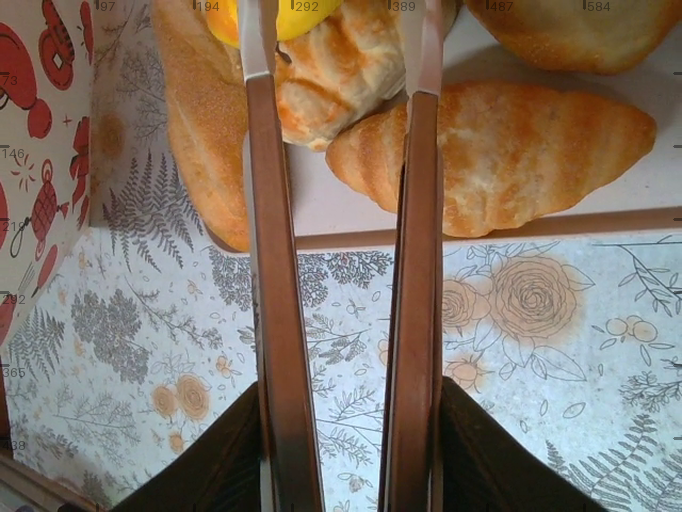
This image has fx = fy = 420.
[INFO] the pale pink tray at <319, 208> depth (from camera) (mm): 256
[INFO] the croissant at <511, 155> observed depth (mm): 161
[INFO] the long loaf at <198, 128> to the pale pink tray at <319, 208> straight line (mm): 82
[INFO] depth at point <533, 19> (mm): 155
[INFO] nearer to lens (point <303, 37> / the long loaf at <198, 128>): point <303, 37>
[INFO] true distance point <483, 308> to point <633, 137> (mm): 101
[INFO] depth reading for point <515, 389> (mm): 213
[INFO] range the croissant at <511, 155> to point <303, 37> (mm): 110
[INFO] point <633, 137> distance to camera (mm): 154
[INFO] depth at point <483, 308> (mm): 217
